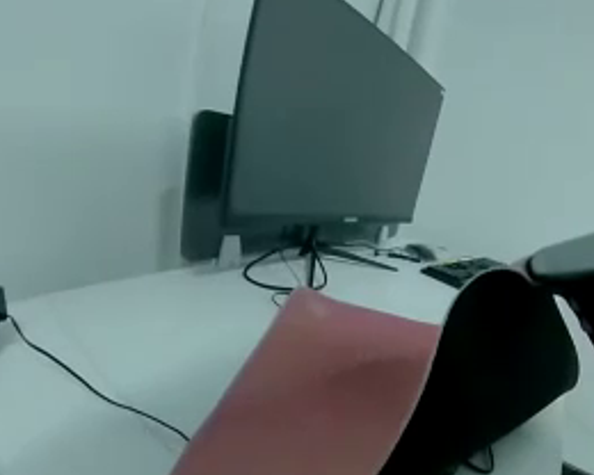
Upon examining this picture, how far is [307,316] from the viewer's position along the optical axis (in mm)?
478

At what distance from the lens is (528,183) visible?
103.0 centimetres

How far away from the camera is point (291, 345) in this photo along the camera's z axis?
0.394 metres

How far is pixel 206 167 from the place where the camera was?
21.34 inches

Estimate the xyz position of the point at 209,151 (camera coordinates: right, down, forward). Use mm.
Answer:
(-134, -133, 537)

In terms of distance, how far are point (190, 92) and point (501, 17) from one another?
108.5 cm

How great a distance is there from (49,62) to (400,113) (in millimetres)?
634

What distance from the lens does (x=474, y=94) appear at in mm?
1102

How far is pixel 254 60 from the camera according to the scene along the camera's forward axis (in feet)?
1.441

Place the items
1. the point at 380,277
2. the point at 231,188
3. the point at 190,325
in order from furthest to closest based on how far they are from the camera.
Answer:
1. the point at 380,277
2. the point at 231,188
3. the point at 190,325

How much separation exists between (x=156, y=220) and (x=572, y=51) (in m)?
1.297

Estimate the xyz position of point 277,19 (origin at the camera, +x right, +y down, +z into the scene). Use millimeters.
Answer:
(-29, -290, 442)

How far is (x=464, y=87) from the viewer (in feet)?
3.666

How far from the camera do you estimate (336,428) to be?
0.872 ft

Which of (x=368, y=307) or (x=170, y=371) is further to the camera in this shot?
(x=368, y=307)

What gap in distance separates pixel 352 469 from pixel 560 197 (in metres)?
1.158

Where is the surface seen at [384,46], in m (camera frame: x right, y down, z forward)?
(0.156, -0.364, 0.624)

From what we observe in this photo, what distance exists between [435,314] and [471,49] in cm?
100.7

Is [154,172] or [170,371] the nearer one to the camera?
[170,371]

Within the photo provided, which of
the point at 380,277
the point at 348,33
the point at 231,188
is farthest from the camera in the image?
the point at 380,277

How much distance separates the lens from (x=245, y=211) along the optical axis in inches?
19.66

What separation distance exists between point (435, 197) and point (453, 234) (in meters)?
0.150

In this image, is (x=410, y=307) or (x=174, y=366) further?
(x=410, y=307)
